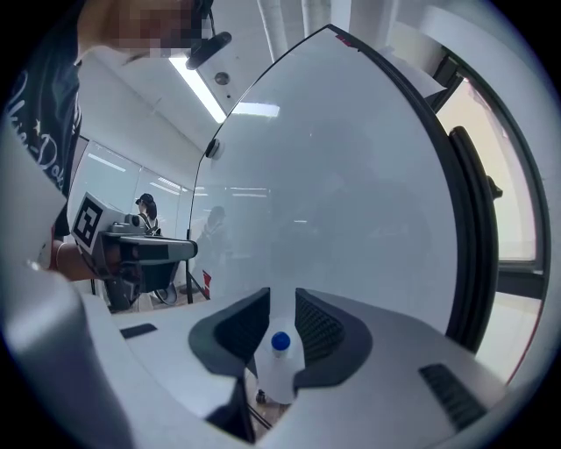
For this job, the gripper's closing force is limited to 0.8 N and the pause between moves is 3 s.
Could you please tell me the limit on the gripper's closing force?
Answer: The gripper's closing force is limited to 0.8 N.
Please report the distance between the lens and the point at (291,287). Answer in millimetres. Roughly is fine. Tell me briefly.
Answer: Estimated at 182mm.
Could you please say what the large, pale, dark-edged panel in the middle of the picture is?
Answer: A whiteboard
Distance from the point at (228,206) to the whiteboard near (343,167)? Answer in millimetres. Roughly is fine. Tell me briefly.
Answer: Around 319mm, point to point.
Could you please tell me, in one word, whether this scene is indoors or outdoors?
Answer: Indoors
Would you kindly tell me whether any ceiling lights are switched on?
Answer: Yes, there are ceiling lights switched on.
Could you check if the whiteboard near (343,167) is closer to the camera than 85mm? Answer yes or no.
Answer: no
